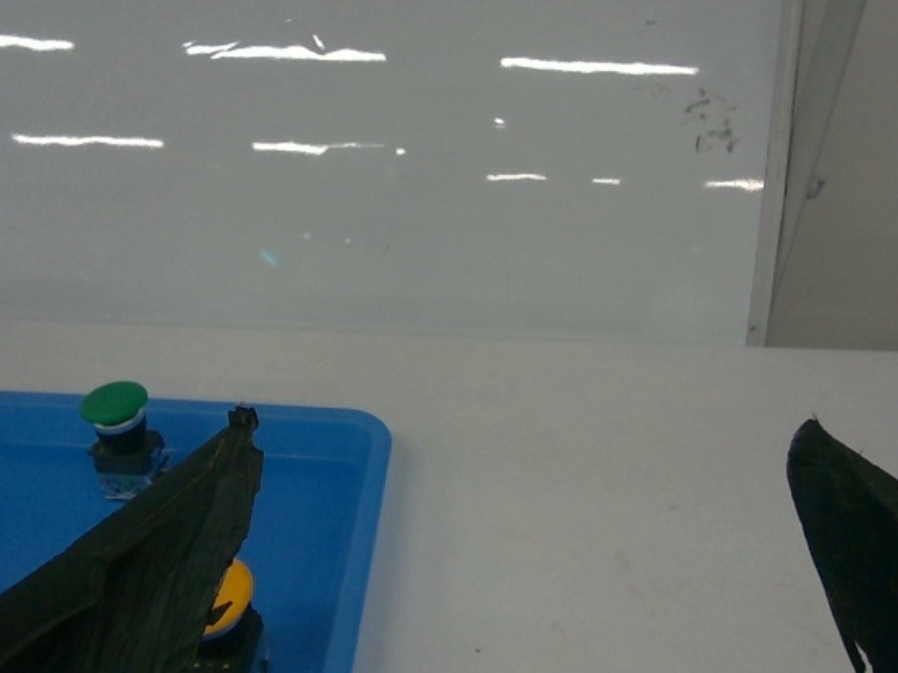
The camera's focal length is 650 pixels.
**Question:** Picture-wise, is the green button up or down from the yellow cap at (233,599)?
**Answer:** up

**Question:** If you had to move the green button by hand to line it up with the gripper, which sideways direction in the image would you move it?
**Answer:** right

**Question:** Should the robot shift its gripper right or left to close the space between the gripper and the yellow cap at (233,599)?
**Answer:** left

